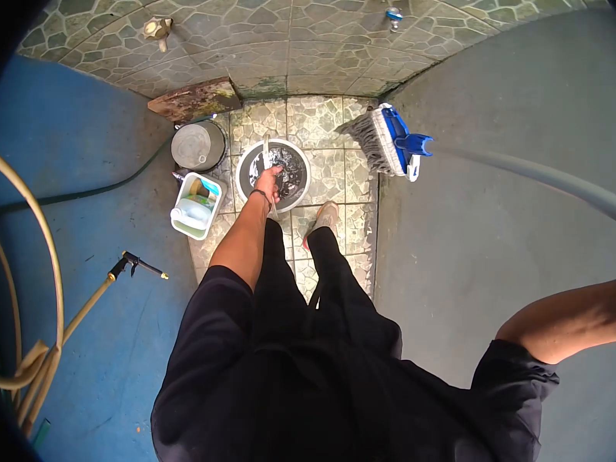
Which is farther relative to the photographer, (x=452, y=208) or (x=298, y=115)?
(x=298, y=115)

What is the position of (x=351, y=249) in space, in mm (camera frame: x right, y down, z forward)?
(257, 111, 1396)

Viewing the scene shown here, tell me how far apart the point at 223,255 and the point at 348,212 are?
1.030m

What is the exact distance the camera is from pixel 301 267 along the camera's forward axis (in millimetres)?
1379

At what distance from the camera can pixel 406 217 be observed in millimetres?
994

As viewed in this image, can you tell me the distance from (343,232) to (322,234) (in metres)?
0.256

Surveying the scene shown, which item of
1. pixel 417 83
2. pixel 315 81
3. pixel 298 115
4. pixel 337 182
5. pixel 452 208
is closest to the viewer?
pixel 452 208

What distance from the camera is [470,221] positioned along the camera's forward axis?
56.5cm

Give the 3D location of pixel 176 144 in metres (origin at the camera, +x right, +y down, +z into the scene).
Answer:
(-0.608, -0.393, 0.916)

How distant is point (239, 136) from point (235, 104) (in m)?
0.182

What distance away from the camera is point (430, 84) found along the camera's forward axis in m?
0.658

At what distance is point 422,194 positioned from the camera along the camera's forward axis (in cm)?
84.5

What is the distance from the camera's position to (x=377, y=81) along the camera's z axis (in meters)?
0.874

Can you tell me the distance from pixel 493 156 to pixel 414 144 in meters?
0.304

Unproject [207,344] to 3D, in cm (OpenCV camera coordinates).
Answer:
(-11.2, 12.1, 22.1)

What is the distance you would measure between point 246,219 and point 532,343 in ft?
1.676

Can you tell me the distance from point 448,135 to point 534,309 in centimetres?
61.9

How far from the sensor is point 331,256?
3.290 feet

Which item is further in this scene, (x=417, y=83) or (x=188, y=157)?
(x=188, y=157)

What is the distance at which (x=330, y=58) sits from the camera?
65.0 centimetres

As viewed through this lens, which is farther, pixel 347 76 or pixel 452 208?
pixel 347 76

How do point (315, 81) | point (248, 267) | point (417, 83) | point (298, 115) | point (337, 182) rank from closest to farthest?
point (248, 267)
point (417, 83)
point (315, 81)
point (298, 115)
point (337, 182)

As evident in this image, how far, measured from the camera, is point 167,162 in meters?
0.992
